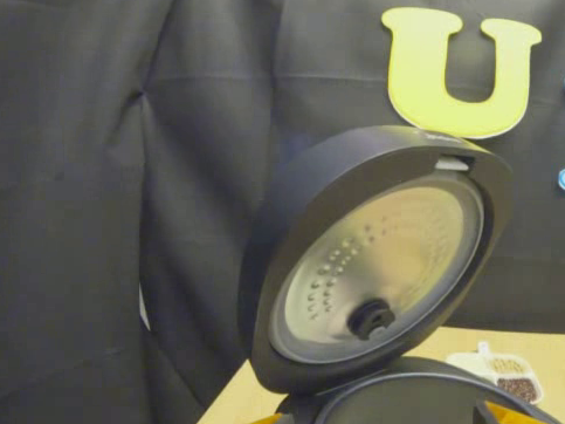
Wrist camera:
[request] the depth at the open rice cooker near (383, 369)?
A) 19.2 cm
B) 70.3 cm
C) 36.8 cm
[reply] C
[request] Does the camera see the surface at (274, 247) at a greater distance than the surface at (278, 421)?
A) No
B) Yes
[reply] B
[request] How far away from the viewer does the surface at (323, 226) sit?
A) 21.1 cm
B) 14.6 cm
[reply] A
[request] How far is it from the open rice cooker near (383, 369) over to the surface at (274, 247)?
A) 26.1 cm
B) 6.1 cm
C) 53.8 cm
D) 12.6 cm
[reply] A
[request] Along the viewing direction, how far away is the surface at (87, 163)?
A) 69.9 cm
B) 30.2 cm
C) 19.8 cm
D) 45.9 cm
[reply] A
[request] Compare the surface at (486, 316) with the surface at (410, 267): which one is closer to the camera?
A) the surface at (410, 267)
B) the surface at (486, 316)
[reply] A
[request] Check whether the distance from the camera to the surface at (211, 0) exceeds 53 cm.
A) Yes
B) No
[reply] A
